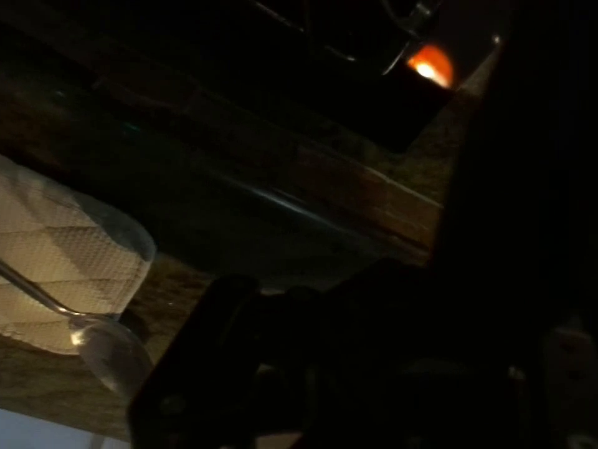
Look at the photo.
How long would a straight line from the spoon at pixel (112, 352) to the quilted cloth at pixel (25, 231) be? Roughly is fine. 0.12 m
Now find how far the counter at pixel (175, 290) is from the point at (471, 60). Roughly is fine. 0.29 m
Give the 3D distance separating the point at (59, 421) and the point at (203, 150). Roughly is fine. 0.45 m
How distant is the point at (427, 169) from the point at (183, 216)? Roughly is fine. 0.26 m
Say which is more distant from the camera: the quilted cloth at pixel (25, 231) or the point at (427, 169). The point at (427, 169)
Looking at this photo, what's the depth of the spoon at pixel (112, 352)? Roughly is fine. 0.36 m
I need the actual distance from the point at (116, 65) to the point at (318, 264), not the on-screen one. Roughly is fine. 0.23 m
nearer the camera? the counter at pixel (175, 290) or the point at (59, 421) The counter at pixel (175, 290)
